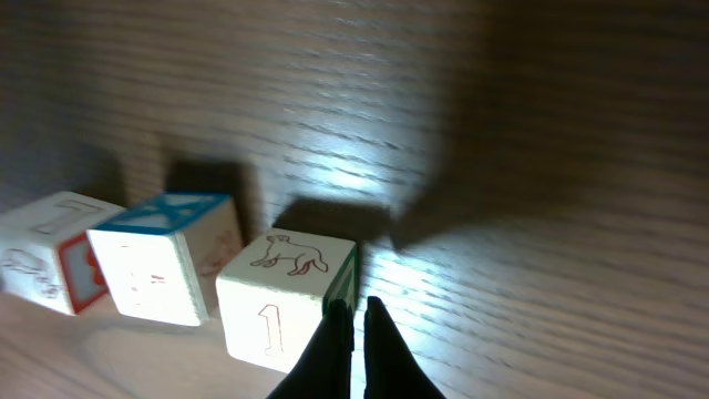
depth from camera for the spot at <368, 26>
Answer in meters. Approx. 0.086 m.
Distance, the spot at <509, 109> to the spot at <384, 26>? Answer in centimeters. Approx. 3.5 cm.
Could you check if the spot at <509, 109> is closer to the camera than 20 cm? Yes.
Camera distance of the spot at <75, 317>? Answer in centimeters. Approx. 17.7 cm.
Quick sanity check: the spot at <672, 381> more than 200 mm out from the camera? No.
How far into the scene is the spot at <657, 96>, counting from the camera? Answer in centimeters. Approx. 7.5 cm.
